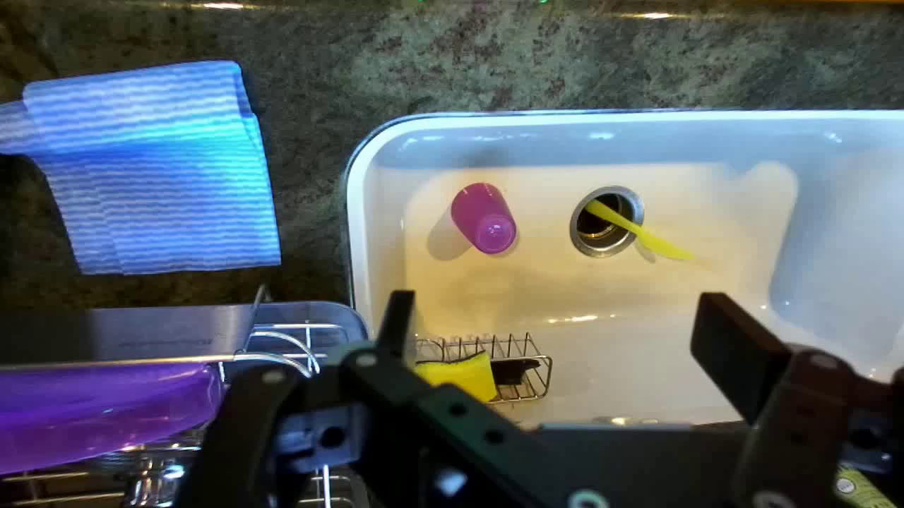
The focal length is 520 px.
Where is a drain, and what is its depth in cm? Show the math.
Location: (601, 238)
Edges: (589, 255), (623, 187)
Span in pixels = sqrt((623 - 589)**2 + (255 - 187)**2) = 76 px
Physical span ~ 11.1 cm
Depth = focal length * physical span / span in pixels = 520 * 11.1 / 76 = 75.9 cm
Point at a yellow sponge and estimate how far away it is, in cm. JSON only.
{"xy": [466, 372], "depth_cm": 62.4}
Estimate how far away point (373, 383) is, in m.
0.106
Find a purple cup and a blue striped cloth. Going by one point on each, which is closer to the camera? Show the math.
Purple cup: at (482, 216), depth ~ 63.3 cm
Blue striped cloth: at (139, 138), depth ~ 37.0 cm
Comparison: 37.0 < 63.3
Answer: blue striped cloth
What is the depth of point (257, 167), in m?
0.422
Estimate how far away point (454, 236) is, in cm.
72.1
